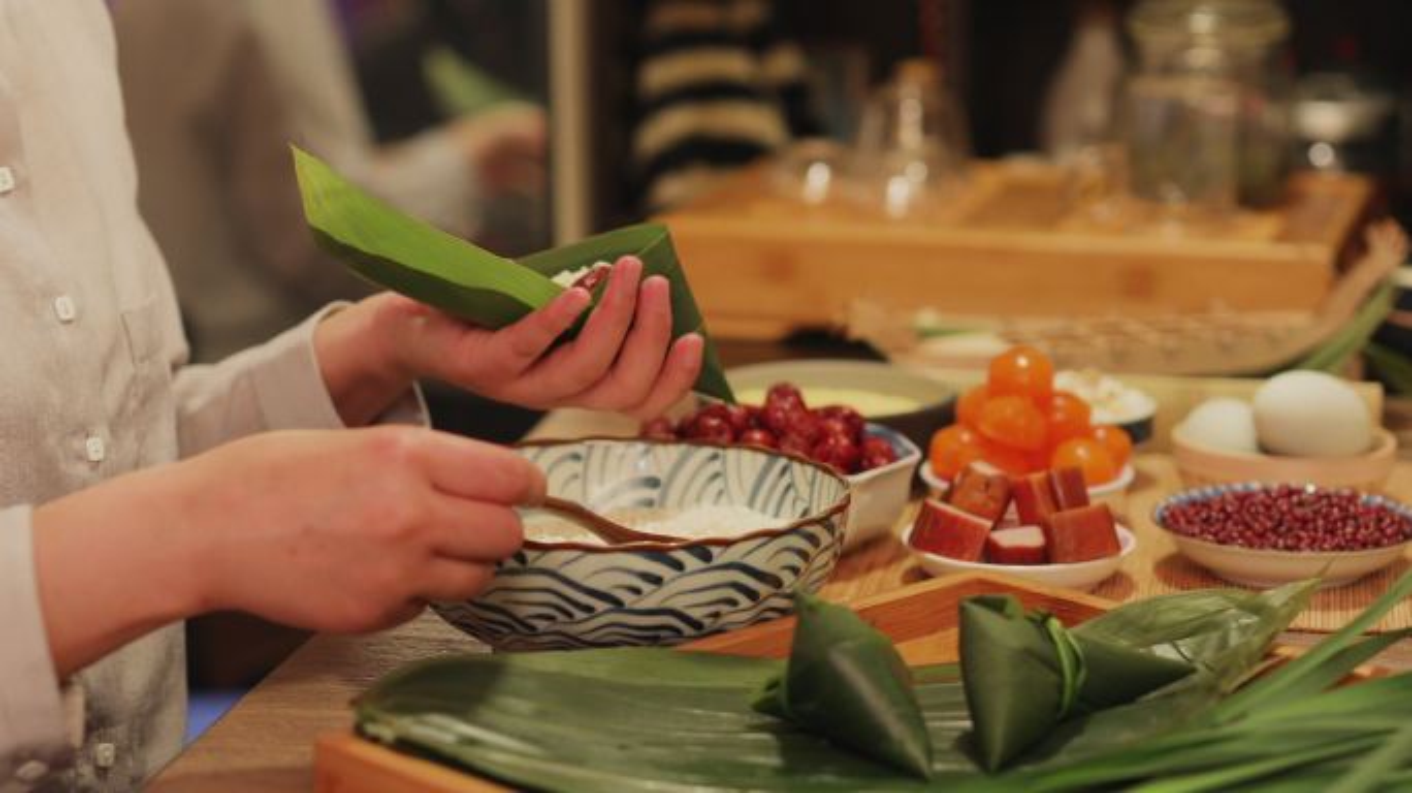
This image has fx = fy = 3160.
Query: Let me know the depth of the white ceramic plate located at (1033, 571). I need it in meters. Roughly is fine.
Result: Around 1.60 m.
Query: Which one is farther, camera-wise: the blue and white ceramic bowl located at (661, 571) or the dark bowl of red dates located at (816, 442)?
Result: It's the dark bowl of red dates.
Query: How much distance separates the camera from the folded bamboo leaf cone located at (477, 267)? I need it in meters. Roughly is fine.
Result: 1.52 m, roughly.
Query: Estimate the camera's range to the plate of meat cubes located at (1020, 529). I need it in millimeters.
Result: Maybe 1639 mm.
